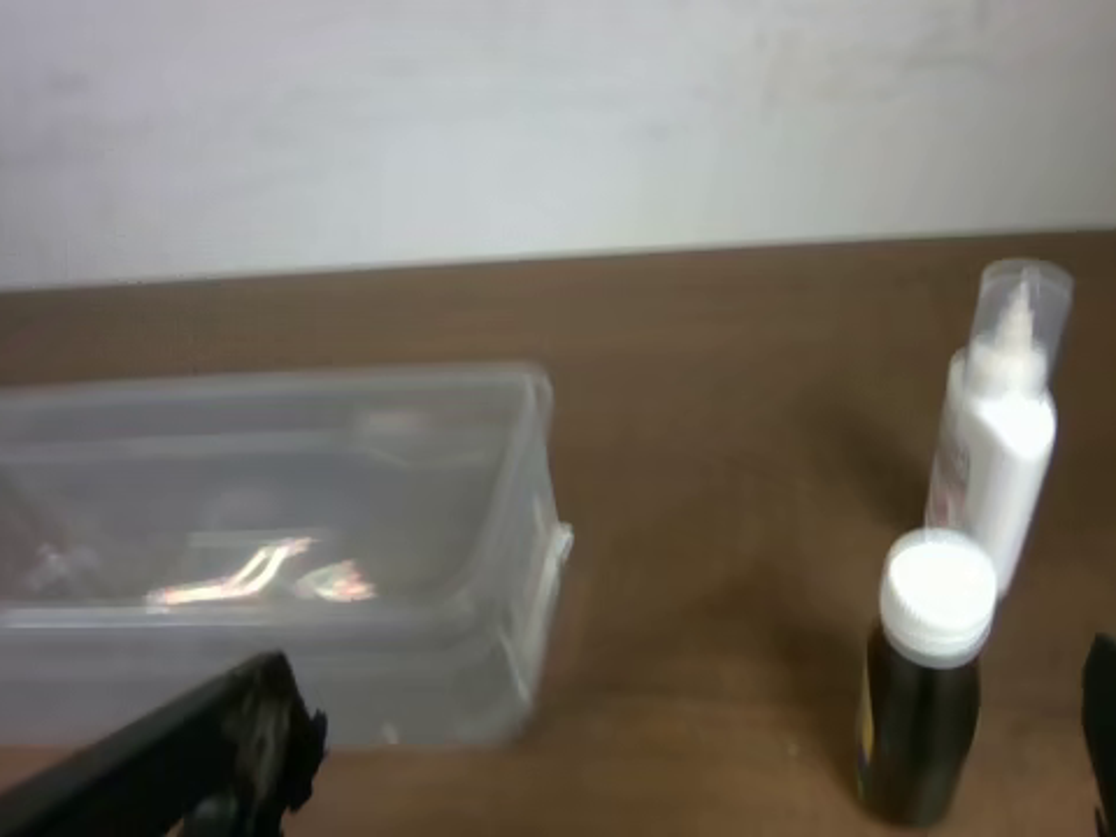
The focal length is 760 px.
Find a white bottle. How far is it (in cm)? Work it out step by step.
Location: (996, 445)
Endpoints: (944, 415), (1054, 433)
Size in pixels = √((1054 - 944)² + (433 - 415)²) = 111 px
Physical size ≈ 4.0 cm
Depth = focal length × physical size / size in pixels = 760 × 4.0 / 111 = 27.4 cm
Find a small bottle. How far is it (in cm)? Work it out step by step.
Location: (938, 591)
Endpoints: (866, 669), (976, 685)
Size in pixels = √((976 - 866)² + (685 - 669)²) = 111 px
Physical size ≈ 3.1 cm
Depth = focal length × physical size / size in pixels = 760 × 3.1 / 111 = 21.2 cm
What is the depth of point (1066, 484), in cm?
37.5
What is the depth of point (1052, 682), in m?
0.295
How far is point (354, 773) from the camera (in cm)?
29.7
